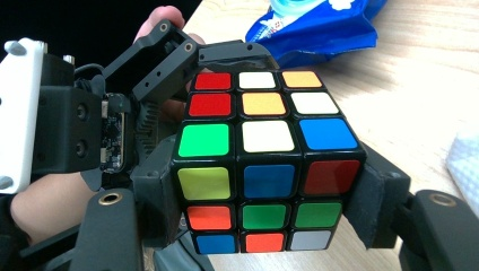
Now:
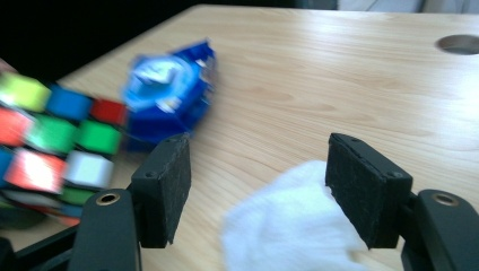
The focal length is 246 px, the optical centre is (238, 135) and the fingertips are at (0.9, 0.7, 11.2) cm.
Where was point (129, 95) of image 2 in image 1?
[281, 0]
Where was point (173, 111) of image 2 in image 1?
[353, 6]
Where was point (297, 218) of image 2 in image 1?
out of view
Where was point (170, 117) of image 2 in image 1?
[351, 17]
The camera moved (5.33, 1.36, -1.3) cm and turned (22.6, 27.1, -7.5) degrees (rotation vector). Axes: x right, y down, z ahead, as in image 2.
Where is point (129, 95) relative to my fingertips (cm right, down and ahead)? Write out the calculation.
Same point in image 1: (281, 0)
Lens distortion: small
Without the rotation = (281, 0) rotated by (-22.6, -27.1, 7.5) degrees = (172, 107)
Shift in x = 172 - 129 = 43 px
Pixels from centre = 172 - 238 = -66 px
Depth = (focal length * move right - pixels from centre * move ahead) / shift = (246 * 5.33 - (-66) * (-1.3)) / 43 = (1311.18 - 85.8) / 43 = 1225.38 / 43 = 28.5 cm
Right of the camera = (x - centre x) * depth / focal length = (129 - 238) * 28.5 / 246 = -12.6 cm
Down from the camera = (y - centre y) * depth / focal length = (95 - 135) * 28.5 / 246 = -4.6 cm
From the fingertips = (right, down, depth) - fingertips = (-12.6, -4.6, 28.5) - (0.9, 0.7, 11.2) = (-13.5, -5.3, 17.3) cm
If I closed now, would that point be between the fingertips? no
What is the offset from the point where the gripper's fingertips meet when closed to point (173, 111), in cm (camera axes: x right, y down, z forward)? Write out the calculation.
Same point in image 1: (353, 6)
Lens distortion: small
Without the rotation = (353, 6) rotated by (-22.6, -27.1, 7.5) degrees = (230, 126)
Shift in x = 230 - 173 = 57 px
Pixels from centre = 230 - 238 = -8 px
Depth = (focal length * move right - pixels from centre * move ahead) / shift = (246 * 5.33 - (-8) * (-1.3)) / 57 = (1311.18 - 10.4) / 57 = 1300.78 / 57 = 22.8 cm
Right of the camera = (x - centre x) * depth / focal length = (173 - 238) * 22.8 / 246 = -6.0 cm
Down from the camera = (y - centre y) * depth / focal length = (111 - 135) * 22.8 / 246 = -2.2 cm
From the fingertips = (right, down, depth) - fingertips = (-6.0, -2.2, 22.8) - (0.9, 0.7, 11.2) = (-6.9, -2.9, 11.6) cm
If I closed now, would that point be between the fingertips? no
